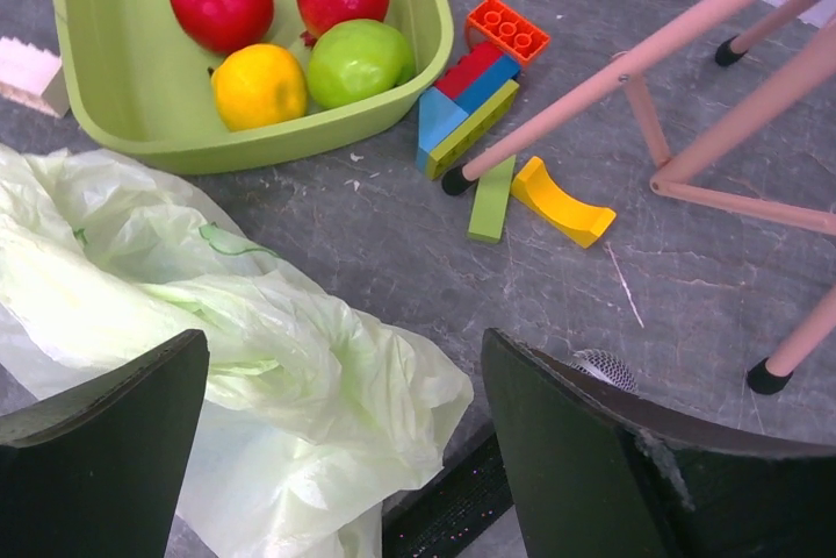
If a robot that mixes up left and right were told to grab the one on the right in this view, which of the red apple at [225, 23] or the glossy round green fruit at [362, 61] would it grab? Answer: the red apple
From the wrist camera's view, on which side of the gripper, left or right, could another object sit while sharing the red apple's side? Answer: left
